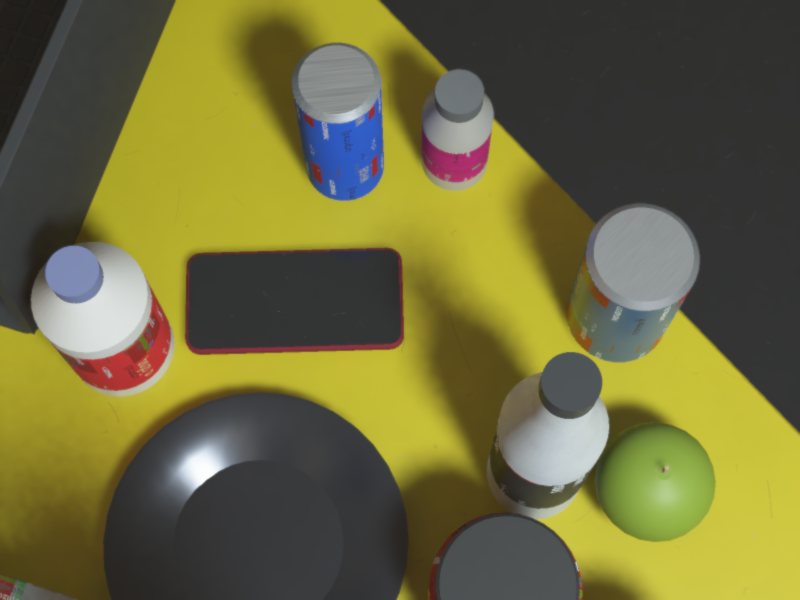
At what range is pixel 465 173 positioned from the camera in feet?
3.215

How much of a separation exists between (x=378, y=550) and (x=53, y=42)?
1.181ft

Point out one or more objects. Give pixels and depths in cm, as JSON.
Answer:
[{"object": "bottle", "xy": [456, 131], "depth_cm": 92.7}]

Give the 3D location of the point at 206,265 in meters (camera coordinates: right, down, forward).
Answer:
(-0.128, -0.023, 0.983)

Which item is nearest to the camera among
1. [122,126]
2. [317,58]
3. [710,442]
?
[317,58]

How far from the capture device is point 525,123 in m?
1.923

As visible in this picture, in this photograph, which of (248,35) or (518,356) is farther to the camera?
(248,35)

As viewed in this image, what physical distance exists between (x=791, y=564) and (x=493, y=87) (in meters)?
1.108

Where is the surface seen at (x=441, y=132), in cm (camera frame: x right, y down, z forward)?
(2.6, -10.5, 93.2)

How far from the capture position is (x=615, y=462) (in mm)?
893

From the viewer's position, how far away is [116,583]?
2.990ft

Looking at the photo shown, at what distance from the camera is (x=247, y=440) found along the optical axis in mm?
946

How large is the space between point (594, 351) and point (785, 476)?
14.4cm

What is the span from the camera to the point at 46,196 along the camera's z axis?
2.907ft

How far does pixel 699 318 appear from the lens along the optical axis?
1842 millimetres

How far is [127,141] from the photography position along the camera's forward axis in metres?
1.019

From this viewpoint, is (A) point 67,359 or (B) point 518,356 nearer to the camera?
(A) point 67,359

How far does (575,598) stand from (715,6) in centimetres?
131.5
